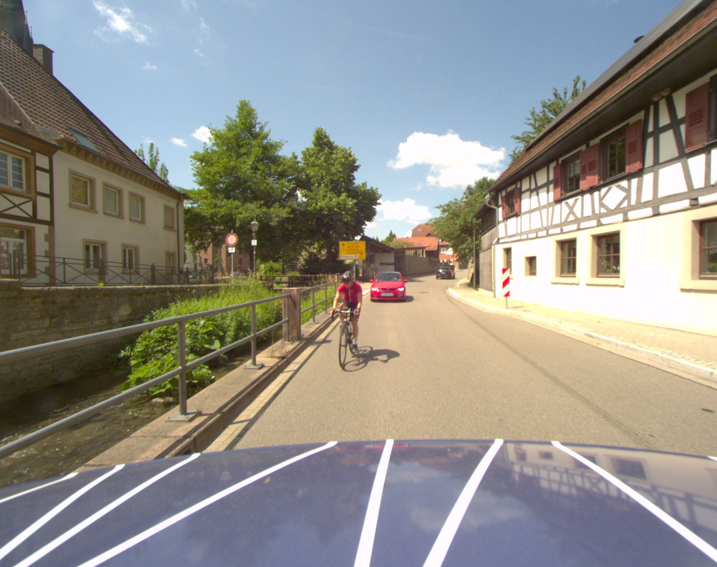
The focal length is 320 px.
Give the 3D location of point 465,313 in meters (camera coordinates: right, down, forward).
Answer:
(3.99, 1.08, 11.51)

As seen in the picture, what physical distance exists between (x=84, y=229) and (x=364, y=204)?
20725 mm

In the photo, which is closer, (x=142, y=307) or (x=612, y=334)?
(x=612, y=334)

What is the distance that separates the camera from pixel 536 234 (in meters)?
11.6

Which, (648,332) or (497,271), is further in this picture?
(497,271)

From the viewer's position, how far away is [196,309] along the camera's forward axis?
920cm

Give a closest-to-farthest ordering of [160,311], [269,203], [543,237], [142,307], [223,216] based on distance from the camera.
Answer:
[142,307] → [160,311] → [543,237] → [223,216] → [269,203]

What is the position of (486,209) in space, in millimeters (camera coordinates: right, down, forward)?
(6836, -3856, 16277)

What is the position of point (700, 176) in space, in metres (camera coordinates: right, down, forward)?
(6.70, -2.09, 5.60)

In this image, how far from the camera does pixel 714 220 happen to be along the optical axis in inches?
207

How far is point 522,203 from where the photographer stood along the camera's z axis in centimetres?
1244

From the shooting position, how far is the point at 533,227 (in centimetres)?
1170

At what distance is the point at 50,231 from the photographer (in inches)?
552

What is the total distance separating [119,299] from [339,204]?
69.1 feet

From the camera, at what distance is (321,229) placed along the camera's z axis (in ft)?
118

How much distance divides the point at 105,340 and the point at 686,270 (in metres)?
12.4

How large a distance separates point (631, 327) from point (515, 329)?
2.59 meters

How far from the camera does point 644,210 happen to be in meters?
6.88

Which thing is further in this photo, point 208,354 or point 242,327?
point 242,327

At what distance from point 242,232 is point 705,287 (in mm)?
24286

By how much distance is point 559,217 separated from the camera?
33.1ft

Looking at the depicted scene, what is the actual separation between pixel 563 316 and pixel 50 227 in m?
19.1

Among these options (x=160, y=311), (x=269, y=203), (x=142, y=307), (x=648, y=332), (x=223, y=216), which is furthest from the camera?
(x=269, y=203)
